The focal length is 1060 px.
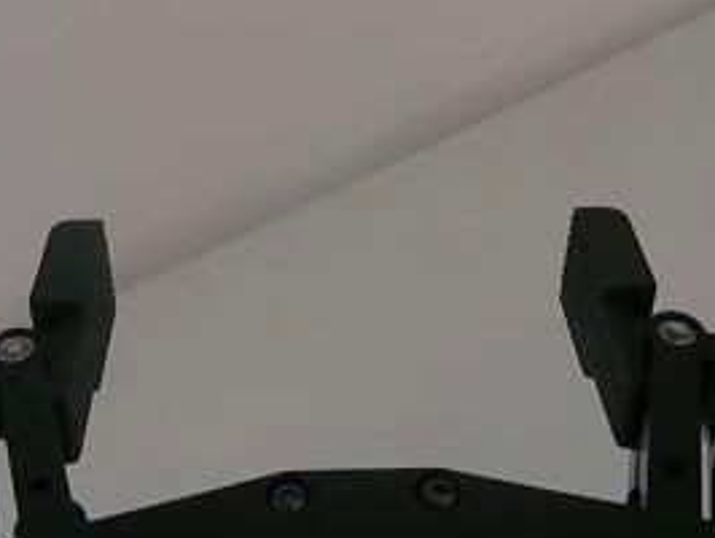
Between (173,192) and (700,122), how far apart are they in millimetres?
212

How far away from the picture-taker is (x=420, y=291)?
15.40 inches

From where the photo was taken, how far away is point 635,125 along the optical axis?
0.436 meters

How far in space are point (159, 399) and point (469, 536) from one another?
28.6 cm

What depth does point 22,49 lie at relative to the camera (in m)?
0.359

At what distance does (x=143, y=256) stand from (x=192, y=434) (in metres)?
0.090

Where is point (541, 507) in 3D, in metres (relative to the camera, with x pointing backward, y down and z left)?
(-0.106, 0.022, -0.017)

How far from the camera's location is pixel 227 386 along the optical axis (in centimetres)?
37.4

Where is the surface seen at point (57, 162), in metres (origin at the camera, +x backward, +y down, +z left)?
(-0.385, -0.039, 0.110)

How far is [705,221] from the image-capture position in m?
0.374

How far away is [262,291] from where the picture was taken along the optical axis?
0.411m

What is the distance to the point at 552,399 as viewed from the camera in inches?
13.18

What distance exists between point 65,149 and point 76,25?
0.047 meters

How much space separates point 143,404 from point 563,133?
0.669 ft

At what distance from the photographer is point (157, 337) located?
0.403m

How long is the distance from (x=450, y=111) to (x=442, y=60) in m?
0.025

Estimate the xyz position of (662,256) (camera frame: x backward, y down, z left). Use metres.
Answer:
(-0.363, -0.005, -0.102)

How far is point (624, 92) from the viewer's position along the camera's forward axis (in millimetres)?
460
